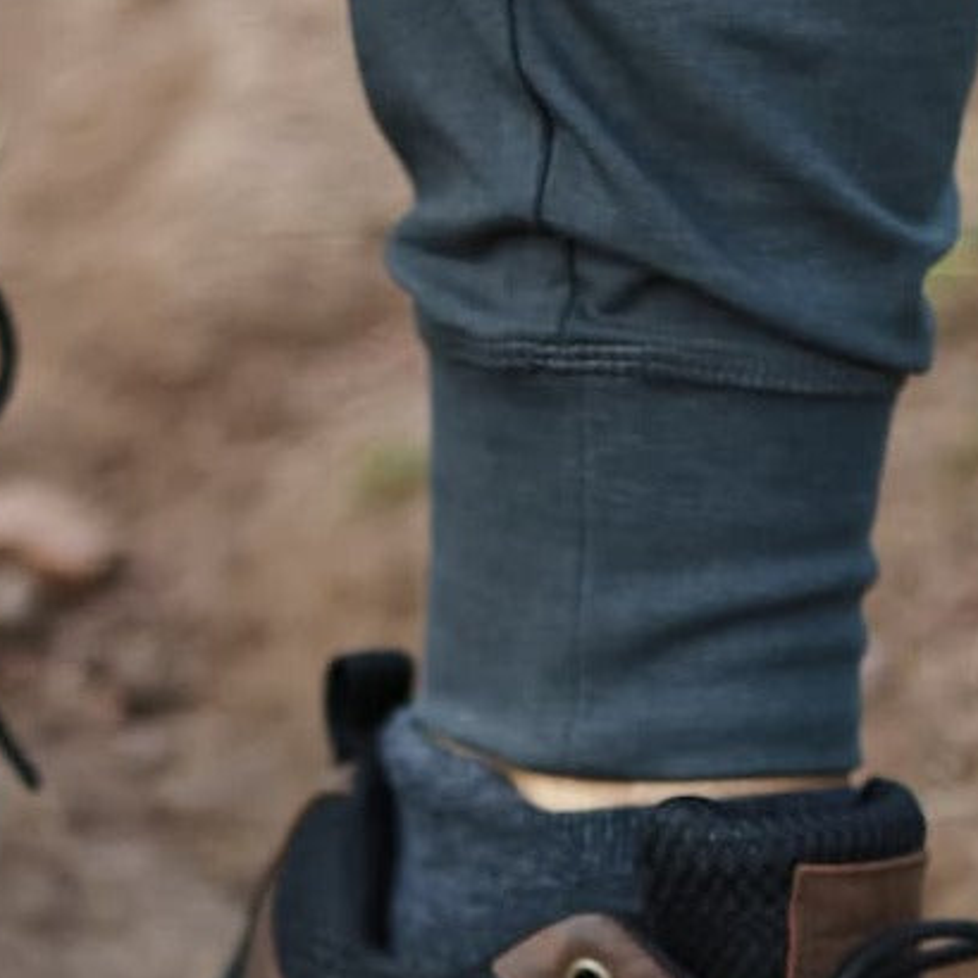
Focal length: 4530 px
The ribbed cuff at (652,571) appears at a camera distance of 760 mm.
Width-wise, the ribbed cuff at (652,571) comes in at 73 mm.
